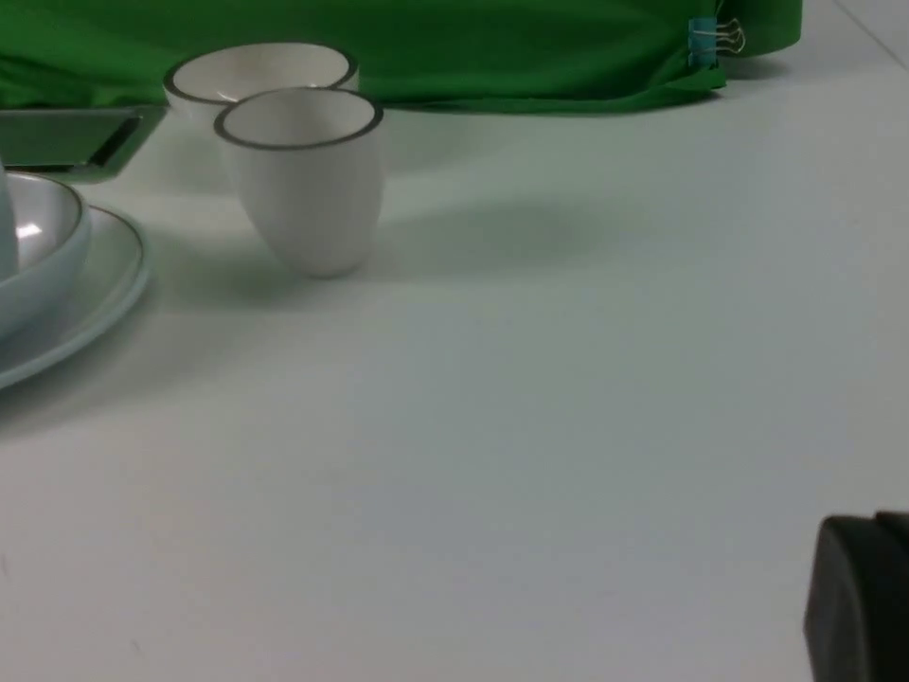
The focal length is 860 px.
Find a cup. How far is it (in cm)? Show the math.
Position in the image: (310, 183)
Edges: (298, 88), (301, 272)
Size in the image = √((301 - 298)² + (272 - 88)²) = 184 px
True size ≈ 9.1 cm
Distance from the camera = focal length · true size / size in the image = 860 · 9.1 / 184 = 42.5 cm
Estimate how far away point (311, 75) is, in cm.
54.9
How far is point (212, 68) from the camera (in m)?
0.54
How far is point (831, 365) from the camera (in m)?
0.39
